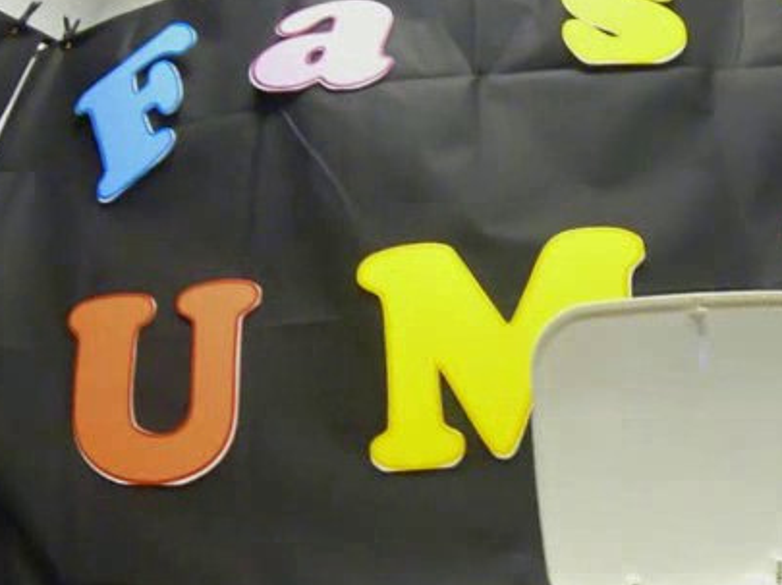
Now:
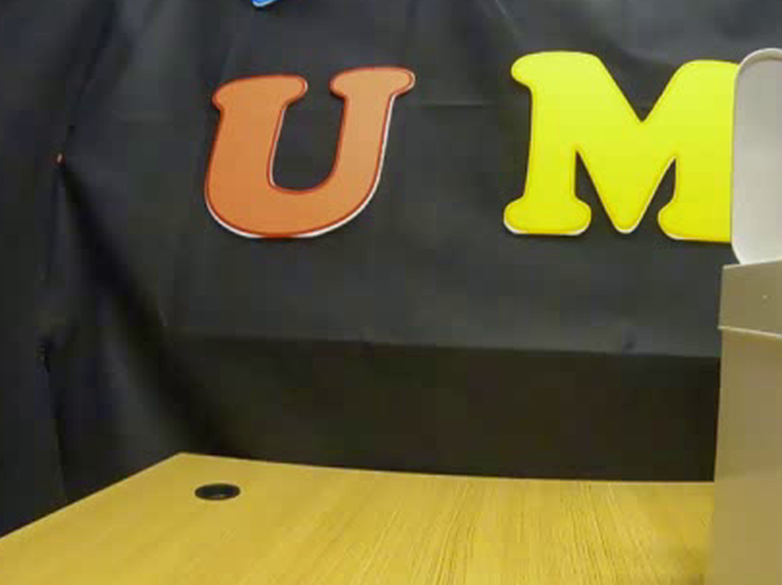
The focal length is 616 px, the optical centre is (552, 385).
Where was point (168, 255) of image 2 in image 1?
[54, 497]
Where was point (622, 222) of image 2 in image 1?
[500, 447]
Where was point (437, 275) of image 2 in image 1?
[312, 521]
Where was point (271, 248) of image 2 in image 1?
[145, 495]
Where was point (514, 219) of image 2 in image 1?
[382, 455]
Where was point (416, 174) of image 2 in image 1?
[274, 408]
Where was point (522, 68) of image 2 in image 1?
[368, 271]
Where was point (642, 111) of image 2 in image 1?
[506, 308]
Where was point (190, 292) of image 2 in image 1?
[79, 537]
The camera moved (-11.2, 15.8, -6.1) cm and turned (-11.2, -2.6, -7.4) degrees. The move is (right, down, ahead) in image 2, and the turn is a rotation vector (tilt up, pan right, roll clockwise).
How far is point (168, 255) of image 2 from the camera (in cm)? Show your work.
Match in image 1: (54, 497)
Lens distortion: too large to triangulate
Depth ≈ 69.4 cm
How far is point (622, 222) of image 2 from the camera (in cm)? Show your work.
Match in image 1: (500, 447)
Lens distortion: too large to triangulate
Depth ≈ 72.3 cm
